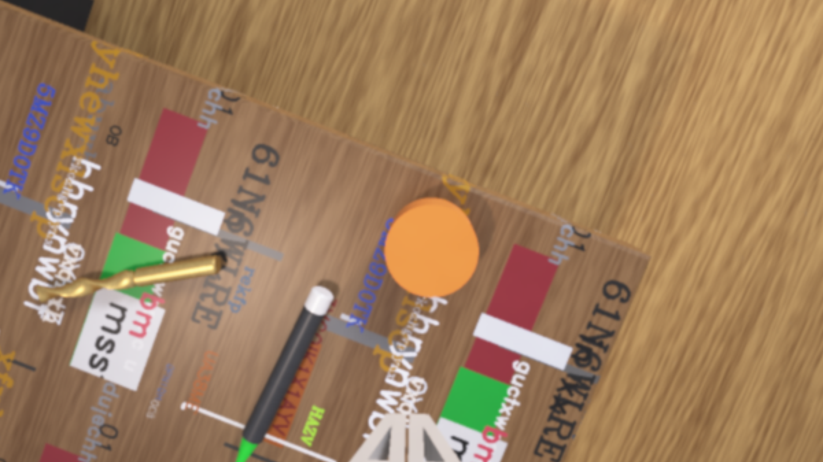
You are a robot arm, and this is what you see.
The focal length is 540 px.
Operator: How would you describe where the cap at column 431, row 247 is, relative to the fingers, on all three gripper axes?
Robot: right by 0.009 metres / up by 0.014 metres / forward by 0.113 metres
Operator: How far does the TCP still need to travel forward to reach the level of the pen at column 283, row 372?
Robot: approx. 0.125 metres
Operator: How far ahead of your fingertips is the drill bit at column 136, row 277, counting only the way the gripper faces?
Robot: approx. 0.128 metres
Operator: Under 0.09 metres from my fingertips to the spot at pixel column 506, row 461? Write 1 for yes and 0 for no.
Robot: 0
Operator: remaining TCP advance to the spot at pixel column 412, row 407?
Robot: approx. 0.135 metres
